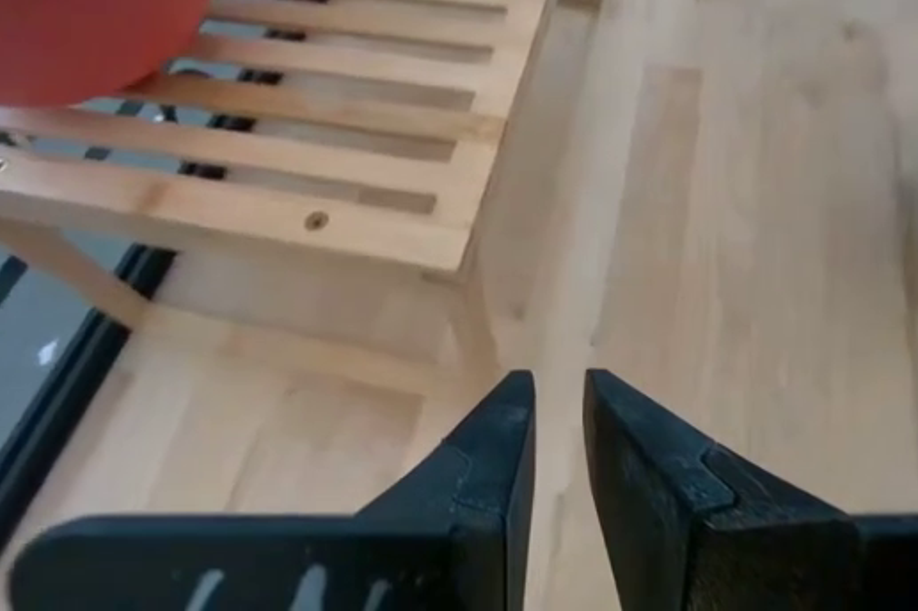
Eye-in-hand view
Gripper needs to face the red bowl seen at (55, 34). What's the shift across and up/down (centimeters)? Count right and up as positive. [-15.5, +7.2]
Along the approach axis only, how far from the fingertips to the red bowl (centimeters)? 9.9
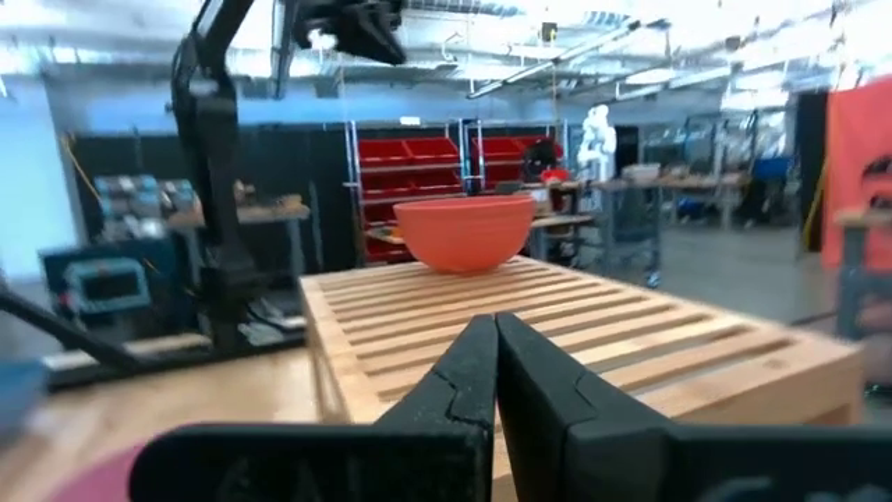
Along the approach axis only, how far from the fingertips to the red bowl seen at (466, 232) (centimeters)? 30.6
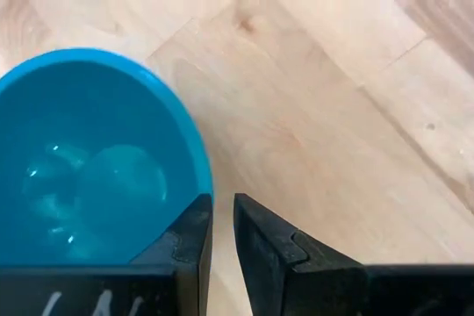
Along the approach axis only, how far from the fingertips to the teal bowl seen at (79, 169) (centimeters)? 7.6
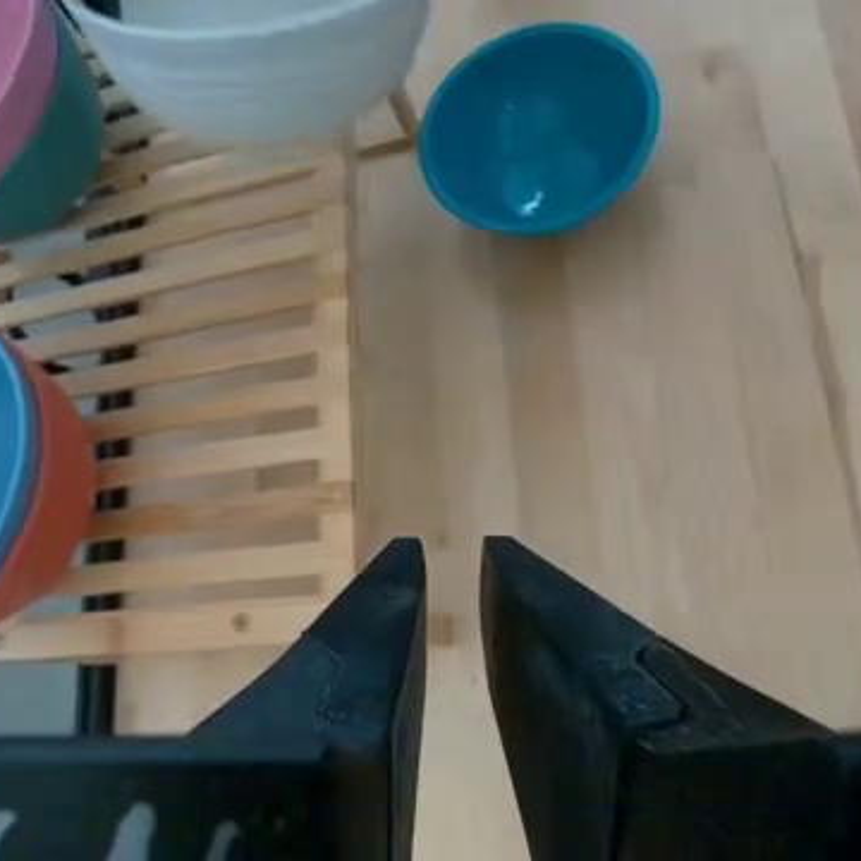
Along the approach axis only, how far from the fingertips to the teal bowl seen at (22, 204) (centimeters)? 32.6
